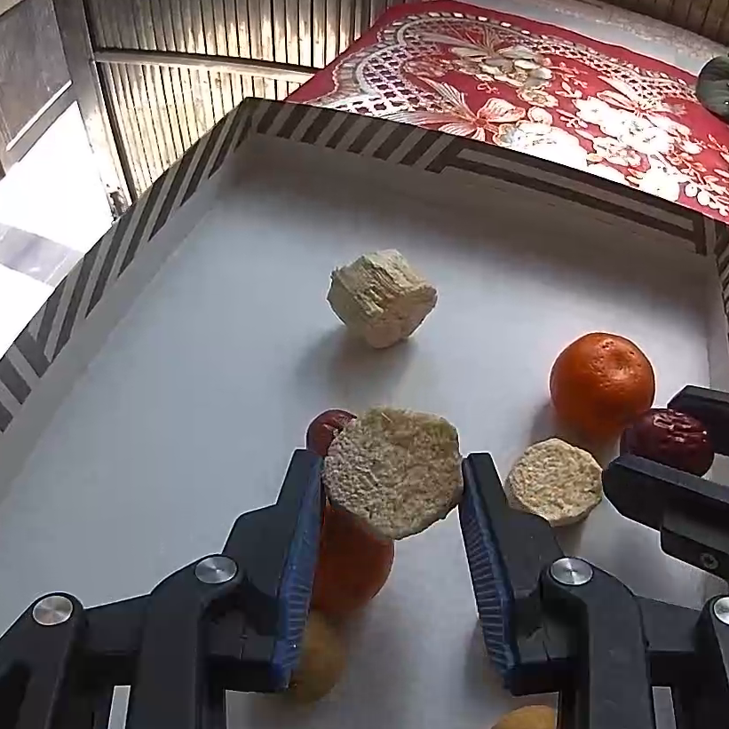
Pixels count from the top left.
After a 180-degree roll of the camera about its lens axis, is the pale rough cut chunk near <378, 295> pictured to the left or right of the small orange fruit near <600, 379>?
right
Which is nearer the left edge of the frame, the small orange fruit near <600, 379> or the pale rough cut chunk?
the pale rough cut chunk
